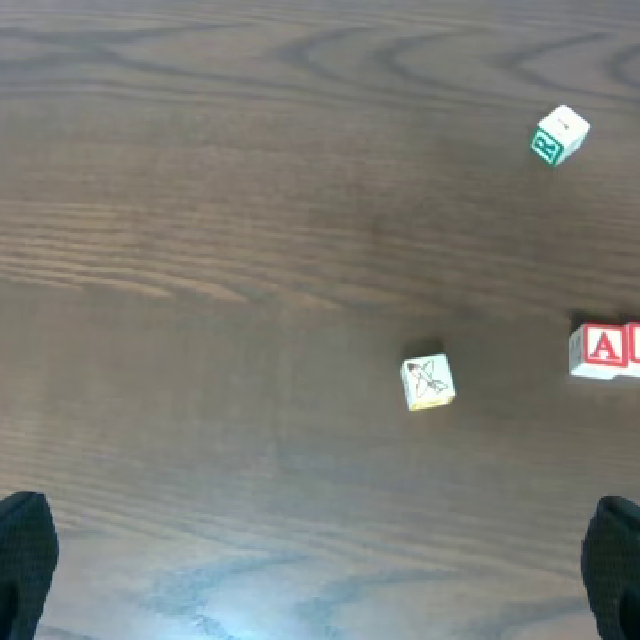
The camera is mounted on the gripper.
fingertip-to-cube located at (560, 132) lateral offset = 19.5 centimetres to the right.
the cube located at (560, 132) approach depth from fingertips = 40.4 centimetres.
gripper-frame vertical shift to the cube located at (560, 132) = 0.5 centimetres up.
